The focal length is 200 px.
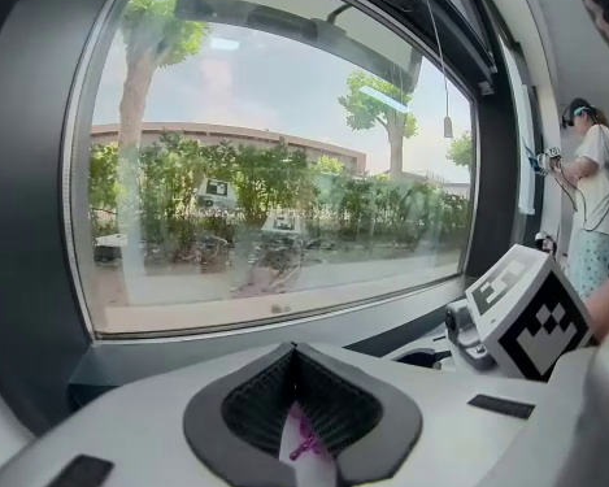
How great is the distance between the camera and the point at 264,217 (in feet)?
0.827

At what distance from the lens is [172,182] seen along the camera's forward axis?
191 mm

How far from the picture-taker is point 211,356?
179 millimetres

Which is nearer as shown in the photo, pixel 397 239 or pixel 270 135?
pixel 270 135

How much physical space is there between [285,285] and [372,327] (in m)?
0.142

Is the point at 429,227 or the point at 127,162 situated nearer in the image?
the point at 127,162

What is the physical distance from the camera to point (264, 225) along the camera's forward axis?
254 millimetres

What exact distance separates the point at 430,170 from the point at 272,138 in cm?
36.2

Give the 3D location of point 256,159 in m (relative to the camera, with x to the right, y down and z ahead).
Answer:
(-0.059, -0.107, 0.233)

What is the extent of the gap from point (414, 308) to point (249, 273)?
29.5cm

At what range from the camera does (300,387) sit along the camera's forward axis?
9.1cm

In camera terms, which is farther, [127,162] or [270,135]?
[270,135]

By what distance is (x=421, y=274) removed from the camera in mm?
440

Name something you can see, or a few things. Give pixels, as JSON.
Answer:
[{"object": "tiny purple fleck", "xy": [305, 444]}]

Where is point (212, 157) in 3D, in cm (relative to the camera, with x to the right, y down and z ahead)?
(-10.8, -10.3, 20.8)

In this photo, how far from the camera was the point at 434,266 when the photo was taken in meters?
0.465

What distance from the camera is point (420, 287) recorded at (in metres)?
0.422

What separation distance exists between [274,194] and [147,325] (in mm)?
237
